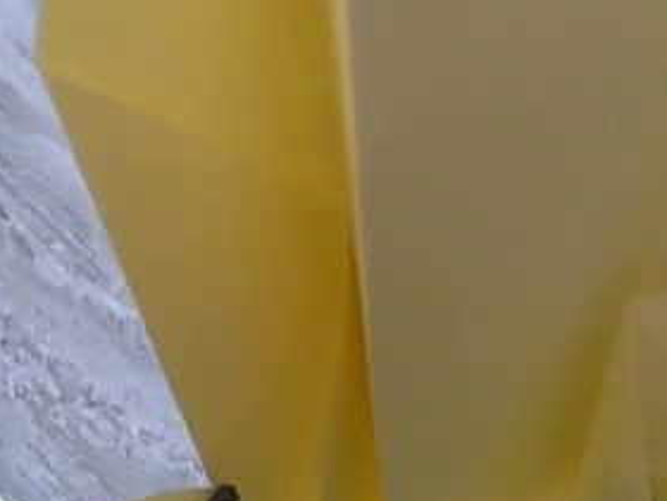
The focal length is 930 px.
closest between the spot at pixel [117, 299] and the spot at pixel [625, 363]: The spot at pixel [625, 363].
depth of the spot at pixel [13, 316]: 145 mm.
the spot at pixel [82, 335] camera distance: 140 mm.
the spot at pixel [98, 421] camera depth: 143 mm.
z offset the spot at pixel [63, 151] from the spot at pixel [465, 466]: 29 mm.
